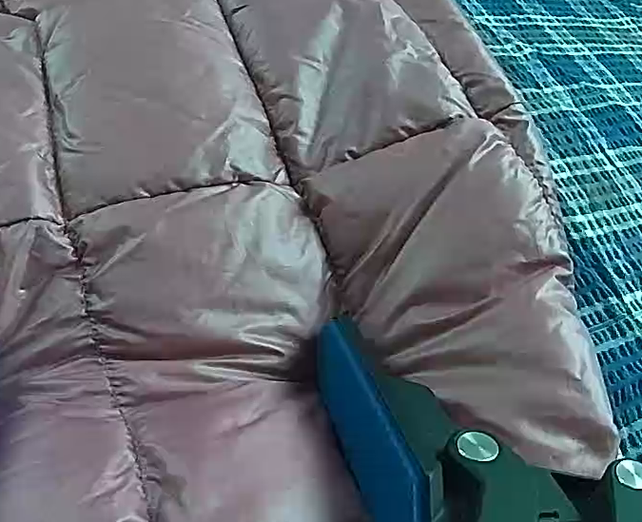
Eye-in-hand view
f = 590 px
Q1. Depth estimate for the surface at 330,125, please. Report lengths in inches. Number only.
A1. 5.5

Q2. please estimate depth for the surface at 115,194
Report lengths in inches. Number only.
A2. 4.8

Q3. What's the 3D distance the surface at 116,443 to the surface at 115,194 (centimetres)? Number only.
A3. 5.4

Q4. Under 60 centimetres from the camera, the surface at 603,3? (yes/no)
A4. yes

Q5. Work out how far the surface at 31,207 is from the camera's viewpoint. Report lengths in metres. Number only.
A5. 0.115

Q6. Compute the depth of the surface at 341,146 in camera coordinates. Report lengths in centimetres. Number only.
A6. 13.7

